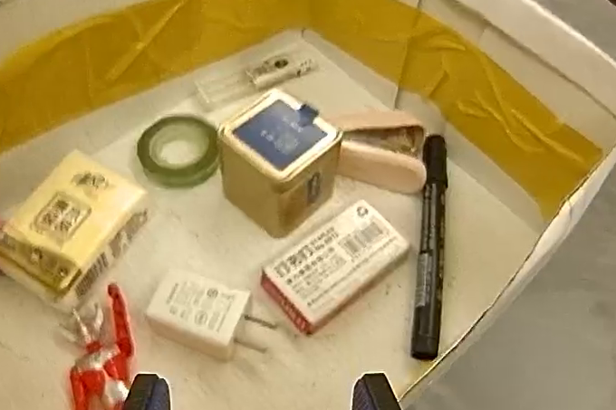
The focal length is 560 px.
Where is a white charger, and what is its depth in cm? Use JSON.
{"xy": [199, 311], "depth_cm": 25.0}
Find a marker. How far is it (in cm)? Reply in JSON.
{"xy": [430, 243], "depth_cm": 27.4}
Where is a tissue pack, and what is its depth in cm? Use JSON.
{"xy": [72, 225], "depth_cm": 26.4}
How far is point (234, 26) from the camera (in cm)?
31.9
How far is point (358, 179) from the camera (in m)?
0.306
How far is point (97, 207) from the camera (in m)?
0.271
